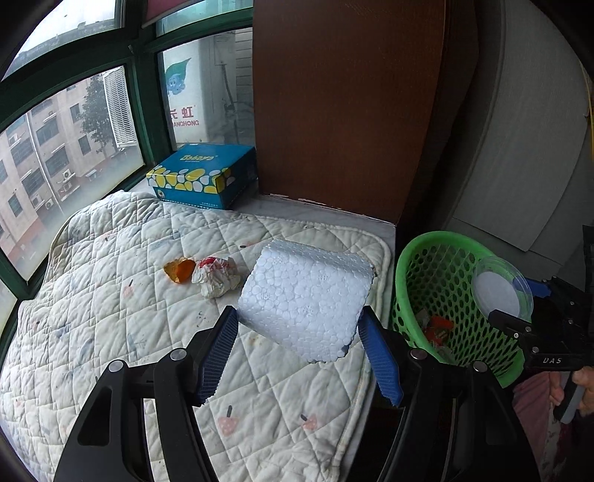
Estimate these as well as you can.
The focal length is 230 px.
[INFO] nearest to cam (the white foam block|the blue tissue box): the white foam block
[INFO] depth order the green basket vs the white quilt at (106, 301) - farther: the green basket
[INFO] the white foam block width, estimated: 59 millimeters
